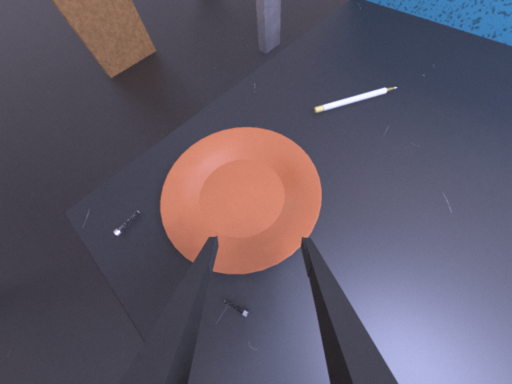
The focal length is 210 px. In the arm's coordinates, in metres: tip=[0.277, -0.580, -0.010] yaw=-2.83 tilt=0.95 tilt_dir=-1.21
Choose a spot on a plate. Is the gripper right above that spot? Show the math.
Plate: pixel (242, 198)
Going straight down, the gripper lands at: (263, 254)
Error right in the image ≈ -0.028 m
Error up in the image ≈ 0.072 m
Image right, in the arm's axes = (cos(yaw), sin(yaw)) = (cos(-2.83), sin(-2.83)) = (-0.952, -0.307)
Image up, in the arm's axes = (-sin(yaw), cos(yaw)) = (0.307, -0.952)
Move = error right × image right + error up × image up = -0.028 × (-0.952, -0.307) + 0.072 × (0.307, -0.952) = (0.049, -0.060) m
Target = tip + move = (0.277, -0.580) + (0.049, -0.060) = (0.326, -0.640) m
Length of the move = √(0.049² + (-0.060)²) = 0.077 m
Lined up (within 0.02 m)? 0.077 ≥ 0.02, so no
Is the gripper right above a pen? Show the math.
Pen: pixel (352, 99)
Going straight down, the gripper lands at: (263, 254)
Error right in the image ≈ 0.138 m
Error up in the image ≈ 0.236 m
Image right, in the arm's axes = (cos(yaw), sin(yaw)) = (cos(-2.83), sin(-2.83)) = (-0.952, -0.307)
Image up, in the arm's axes = (-sin(yaw), cos(yaw)) = (0.307, -0.952)
Move = error right × image right + error up × image up = 0.138 × (-0.952, -0.307) + 0.236 × (0.307, -0.952) = (-0.059, -0.267) m
Target = tip + move = (0.277, -0.580) + (-0.059, -0.267) = (0.218, -0.847) m
Length of the move = √((-0.059)² + (-0.267)²) = 0.273 m
Lined up (within 0.02 m)? 0.273 ≥ 0.02, so no
